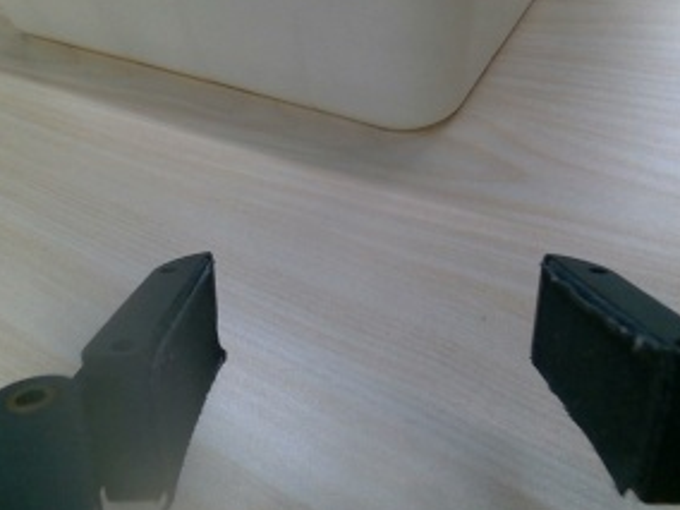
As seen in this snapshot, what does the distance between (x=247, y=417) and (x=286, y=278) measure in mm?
47

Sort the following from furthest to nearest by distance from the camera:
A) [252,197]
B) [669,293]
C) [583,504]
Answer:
[252,197] → [669,293] → [583,504]

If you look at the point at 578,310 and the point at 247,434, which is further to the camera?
the point at 247,434

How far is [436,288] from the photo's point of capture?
161 millimetres

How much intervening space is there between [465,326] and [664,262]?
2.57 inches

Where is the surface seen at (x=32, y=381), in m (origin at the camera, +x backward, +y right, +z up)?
(-0.067, -0.041, -0.017)

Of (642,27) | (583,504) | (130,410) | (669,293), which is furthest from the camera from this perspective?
(642,27)

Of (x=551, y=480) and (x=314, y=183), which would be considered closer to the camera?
(x=551, y=480)

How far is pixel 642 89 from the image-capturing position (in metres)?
0.214

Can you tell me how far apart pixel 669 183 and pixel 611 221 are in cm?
2.9

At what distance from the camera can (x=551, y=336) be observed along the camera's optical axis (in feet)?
0.308

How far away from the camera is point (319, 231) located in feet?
0.596

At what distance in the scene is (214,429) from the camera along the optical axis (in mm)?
139

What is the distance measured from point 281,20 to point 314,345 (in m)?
0.121

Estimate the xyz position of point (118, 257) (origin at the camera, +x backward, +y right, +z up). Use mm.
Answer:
(-184, -79, -1)

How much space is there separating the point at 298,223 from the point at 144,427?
0.400ft

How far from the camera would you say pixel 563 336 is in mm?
90

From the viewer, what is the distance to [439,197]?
0.186 metres

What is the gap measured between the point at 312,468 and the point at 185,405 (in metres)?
0.061

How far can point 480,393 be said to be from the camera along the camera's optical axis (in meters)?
0.138

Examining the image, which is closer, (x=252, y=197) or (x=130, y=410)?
(x=130, y=410)

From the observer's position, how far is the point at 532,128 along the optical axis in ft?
0.675

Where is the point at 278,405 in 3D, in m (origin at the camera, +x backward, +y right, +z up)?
(-0.142, -0.017, -0.041)
